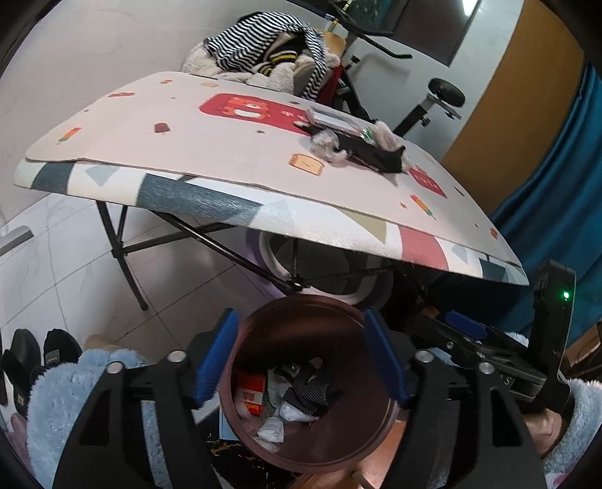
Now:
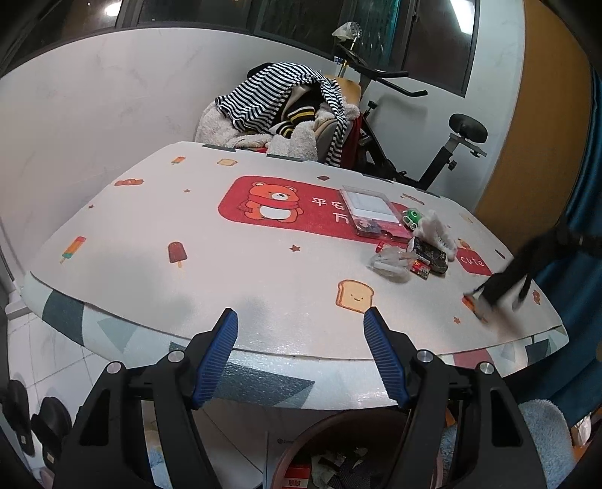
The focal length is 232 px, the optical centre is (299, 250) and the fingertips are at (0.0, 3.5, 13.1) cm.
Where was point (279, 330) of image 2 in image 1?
[237, 169]
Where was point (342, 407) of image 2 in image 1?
[287, 232]
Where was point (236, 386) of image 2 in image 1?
[193, 201]
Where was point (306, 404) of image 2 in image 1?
[254, 222]
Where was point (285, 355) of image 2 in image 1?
[238, 183]
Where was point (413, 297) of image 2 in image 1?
[362, 179]
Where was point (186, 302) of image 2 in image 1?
[164, 152]
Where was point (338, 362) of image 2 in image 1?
[285, 195]
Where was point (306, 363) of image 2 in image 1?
[256, 191]
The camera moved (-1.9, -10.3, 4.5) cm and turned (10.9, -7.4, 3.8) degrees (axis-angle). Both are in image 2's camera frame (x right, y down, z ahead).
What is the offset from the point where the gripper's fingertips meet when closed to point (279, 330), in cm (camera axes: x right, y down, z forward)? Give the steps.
Match in image 1: (237, 169)
Lens distortion: too large to triangulate
Estimated depth ≈ 18.9 cm
Right of the camera ≈ -1.7 cm
Down from the camera ≈ 6.8 cm
Offset = (right, down, depth) − fingertips = (-1.7, 6.8, 18.9) − (0.0, 3.5, 13.1) = (-1.7, 3.3, 5.8) cm
Between the fingers? no
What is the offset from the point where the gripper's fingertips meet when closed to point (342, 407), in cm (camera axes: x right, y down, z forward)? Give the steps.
Match in image 1: (287, 232)
Lens distortion: too large to triangulate
Estimated depth ≈ 15.1 cm
Right of the camera ≈ 3.4 cm
Down from the camera ≈ 12.4 cm
Offset = (right, down, depth) − fingertips = (3.4, 12.4, 15.1) − (0.0, 3.5, 13.1) = (3.4, 8.9, 2.0) cm
Between the fingers? no
